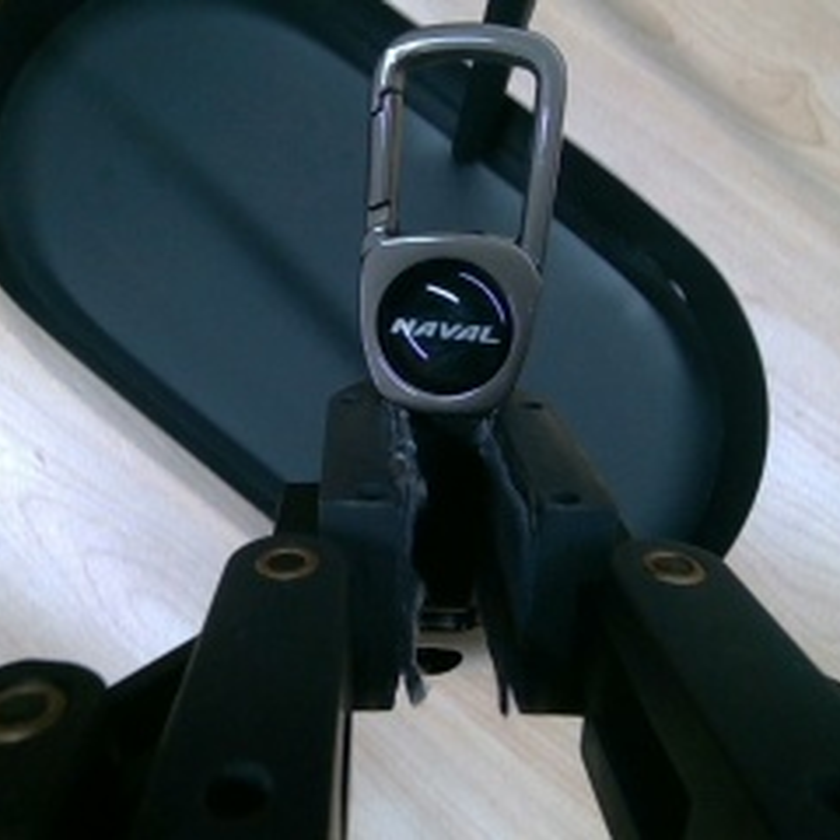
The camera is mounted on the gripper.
true width of the round black badge located at (442, 323) (cm) = 1.4
the round black badge located at (442, 323) observed depth (cm) = 7.9
